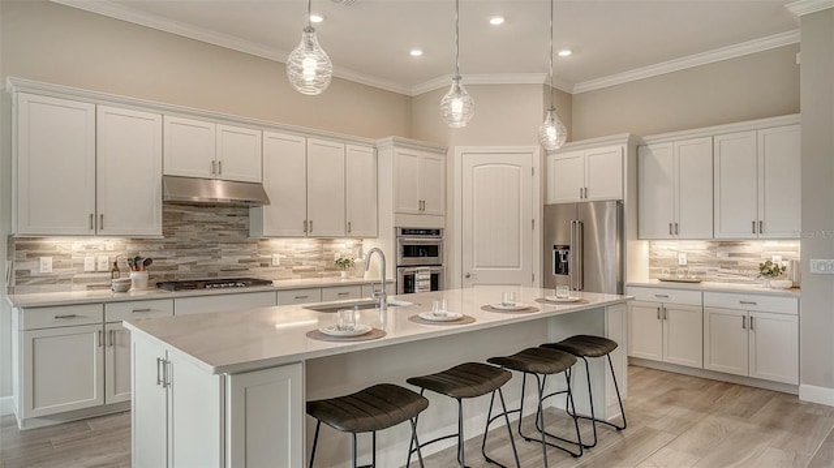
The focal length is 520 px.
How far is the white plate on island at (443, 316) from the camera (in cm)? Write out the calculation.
Edges: (417, 316), (463, 316)
Physical size: about 23.5 cm
Size in pixels = 463 - 417 = 46 px
Depth = focal length * physical size / size in pixels = 520 * 23.5 / 46 = 265.7 cm
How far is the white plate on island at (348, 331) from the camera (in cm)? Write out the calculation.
Edges: (318, 331), (373, 328)
Physical size: about 23.7 cm
Size in pixels = sqrt((373 - 318)^2 + (331 - 328)^2) = 55 px
Depth = focal length * physical size / size in pixels = 520 * 23.7 / 55 = 224.1 cm
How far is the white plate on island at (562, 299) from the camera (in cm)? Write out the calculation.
Edges: (543, 299), (582, 299)
Physical size: about 26.0 cm
Size in pixels = 582 - 543 = 39 px
Depth = focal length * physical size / size in pixels = 520 * 26.0 / 39 = 346.7 cm
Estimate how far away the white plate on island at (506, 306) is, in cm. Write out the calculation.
Edges: (485, 306), (532, 308)
Physical size: about 27.6 cm
Size in pixels = sqrt((532 - 485)^2 + (308 - 306)^2) = 47 px
Depth = focal length * physical size / size in pixels = 520 * 27.6 / 47 = 305.4 cm
